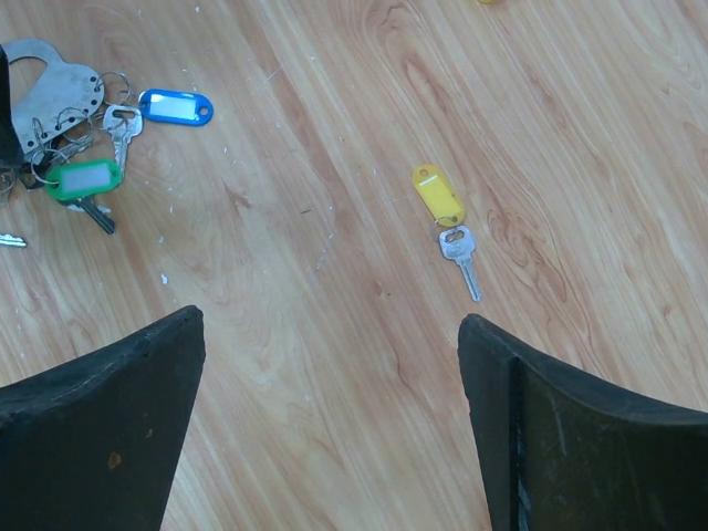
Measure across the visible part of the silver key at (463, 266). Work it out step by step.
True size ~ 4.8 cm
Endpoints: (453, 227), (470, 293)
Size in pixels = sqrt((470 - 453)**2 + (293 - 227)**2) = 68 px
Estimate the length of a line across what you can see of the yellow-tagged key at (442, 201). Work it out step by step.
True size ~ 4.9 cm
Endpoints: (421, 166), (457, 225)
Size in pixels = sqrt((457 - 421)**2 + (225 - 166)**2) = 69 px
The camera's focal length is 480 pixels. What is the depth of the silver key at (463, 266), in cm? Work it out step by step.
Depth = focal length * true size / size in pixels = 480 * 4.8 / 68 = 33.9 cm
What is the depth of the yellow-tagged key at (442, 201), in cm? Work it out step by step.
Depth = focal length * true size / size in pixels = 480 * 4.9 / 69 = 34.1 cm
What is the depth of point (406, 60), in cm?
34.7
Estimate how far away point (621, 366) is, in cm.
33.1
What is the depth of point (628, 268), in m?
0.34
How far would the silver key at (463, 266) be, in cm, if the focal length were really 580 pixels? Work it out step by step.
Depth = focal length * true size / size in pixels = 580 * 4.8 / 68 = 40.9 cm
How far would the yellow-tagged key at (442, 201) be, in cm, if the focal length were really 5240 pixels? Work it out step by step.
Depth = focal length * true size / size in pixels = 5240 * 4.9 / 69 = 372.1 cm
